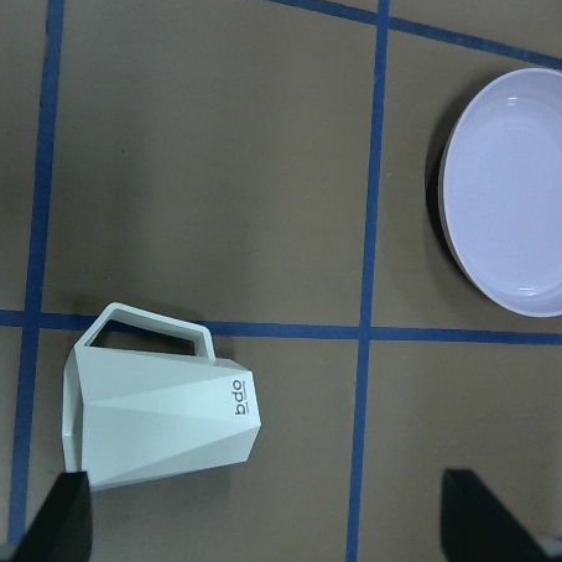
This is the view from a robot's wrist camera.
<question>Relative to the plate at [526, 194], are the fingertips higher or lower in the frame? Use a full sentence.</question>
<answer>In the frame, the fingertips appear lower than the plate at [526, 194].</answer>
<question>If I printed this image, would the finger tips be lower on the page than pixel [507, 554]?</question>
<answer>No.</answer>
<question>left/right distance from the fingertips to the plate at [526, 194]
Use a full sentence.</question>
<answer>The left-right offset of the plate with respect to the end effector is 0.242 m right.</answer>
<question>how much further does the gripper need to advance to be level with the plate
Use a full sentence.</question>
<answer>The approach depth from the fingertips to the plate is about 0.330 m.</answer>
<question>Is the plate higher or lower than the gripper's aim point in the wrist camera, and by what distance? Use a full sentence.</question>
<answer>In the gripper frame, the vertical correction needed to align with the plate is 0.088 m up.</answer>
